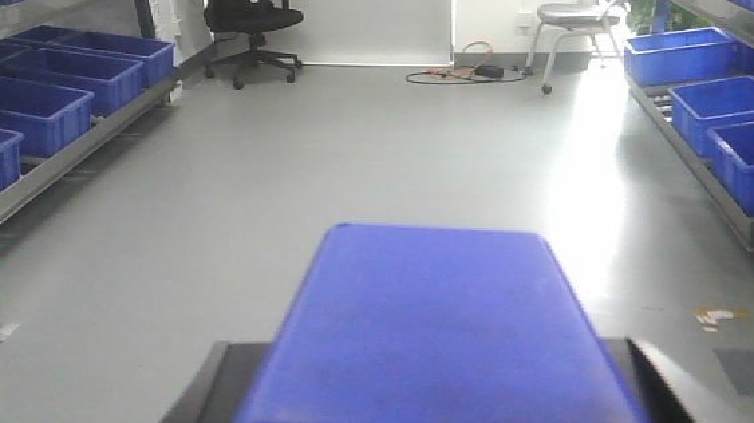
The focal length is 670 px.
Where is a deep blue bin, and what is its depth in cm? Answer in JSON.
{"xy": [438, 399], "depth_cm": 7.7}
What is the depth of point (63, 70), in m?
3.090
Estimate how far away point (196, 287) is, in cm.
203.4
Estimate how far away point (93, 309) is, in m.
1.939
